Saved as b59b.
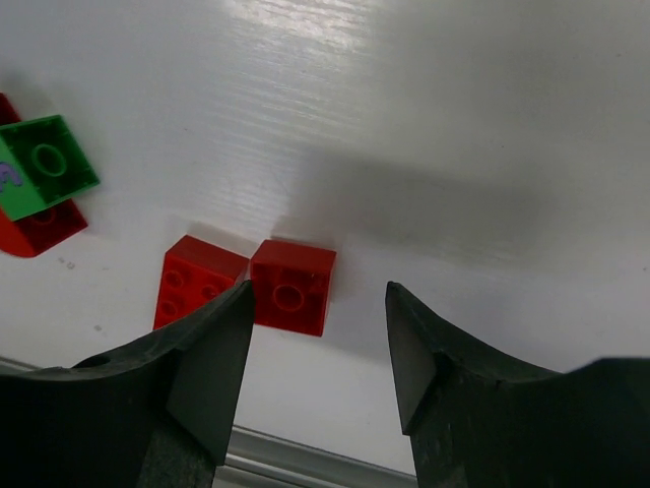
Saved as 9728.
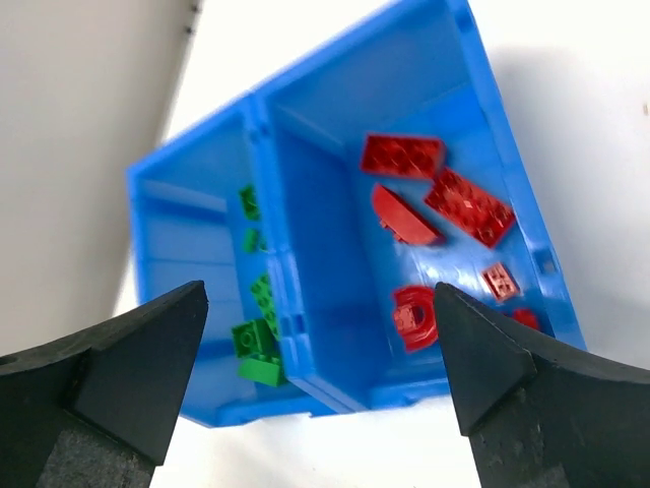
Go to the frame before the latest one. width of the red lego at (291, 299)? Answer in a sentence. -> I'd estimate 1.2 inches.
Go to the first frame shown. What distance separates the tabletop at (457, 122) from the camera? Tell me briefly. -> Maybe 5.6 inches.
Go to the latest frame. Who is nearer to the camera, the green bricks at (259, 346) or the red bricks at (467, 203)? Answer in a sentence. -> The red bricks sit closer.
